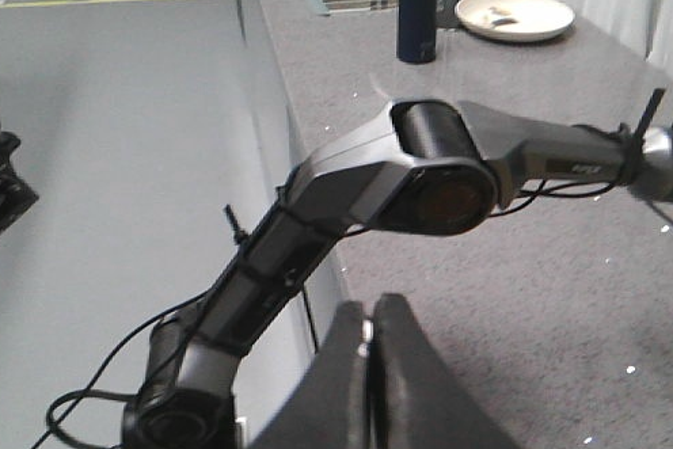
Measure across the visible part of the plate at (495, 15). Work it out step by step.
True size ≈ 21.4 cm
Edge pixels: (457, 16), (573, 16)
Size in pixels = 573 - 457 = 116 px
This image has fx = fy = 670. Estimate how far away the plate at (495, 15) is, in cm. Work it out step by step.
Distance = focal length * true size / size in pixels = 670 * 21.4 / 116 = 123.6 cm
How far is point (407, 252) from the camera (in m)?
0.723
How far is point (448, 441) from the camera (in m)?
0.071
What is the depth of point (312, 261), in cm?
48.3
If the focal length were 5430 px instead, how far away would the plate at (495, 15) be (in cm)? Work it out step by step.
Distance = focal length * true size / size in pixels = 5430 * 21.4 / 116 = 1001.7 cm
